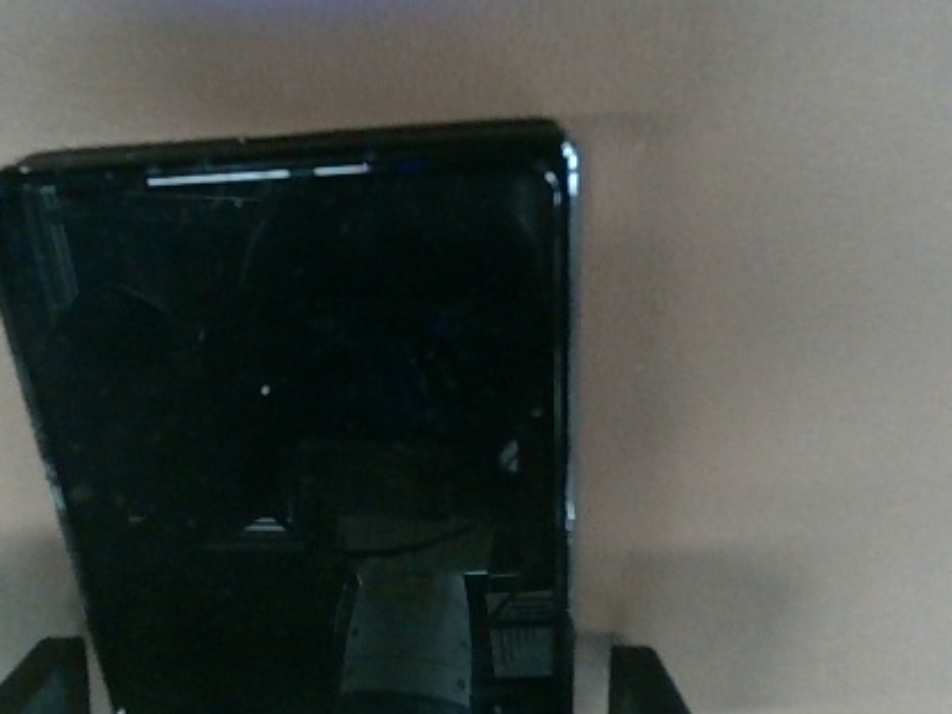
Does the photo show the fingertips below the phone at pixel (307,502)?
Yes.
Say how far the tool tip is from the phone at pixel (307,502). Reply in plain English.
The separation between the fingertips and the phone at pixel (307,502) measures 5.9 cm.
